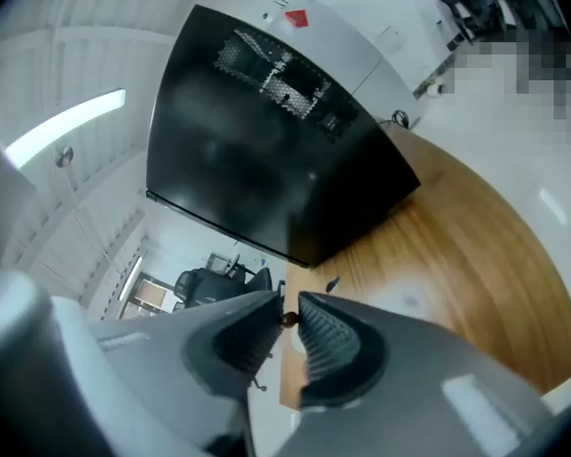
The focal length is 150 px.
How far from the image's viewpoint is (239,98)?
15.9 cm

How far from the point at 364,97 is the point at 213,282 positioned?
224.0 cm

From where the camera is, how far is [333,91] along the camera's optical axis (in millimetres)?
148

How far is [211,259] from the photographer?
3.842 meters

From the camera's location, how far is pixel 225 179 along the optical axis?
250 mm

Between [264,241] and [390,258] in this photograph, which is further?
[264,241]

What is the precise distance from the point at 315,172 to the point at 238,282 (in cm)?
169.2

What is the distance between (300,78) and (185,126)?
177mm

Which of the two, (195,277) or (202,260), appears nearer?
(195,277)

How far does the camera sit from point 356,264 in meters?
0.333

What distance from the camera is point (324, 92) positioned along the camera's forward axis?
0.151m

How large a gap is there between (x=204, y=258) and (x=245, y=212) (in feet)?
14.582

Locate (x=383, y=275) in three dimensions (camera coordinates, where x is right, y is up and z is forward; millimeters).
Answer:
(188, -93, 265)

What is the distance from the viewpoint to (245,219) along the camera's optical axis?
31.9cm

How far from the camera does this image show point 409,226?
0.826 ft

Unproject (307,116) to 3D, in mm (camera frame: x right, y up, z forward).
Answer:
(29, 148, 175)

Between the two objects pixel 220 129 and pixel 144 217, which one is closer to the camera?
pixel 220 129

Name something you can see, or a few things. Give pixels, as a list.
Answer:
- spoon (287, 320)
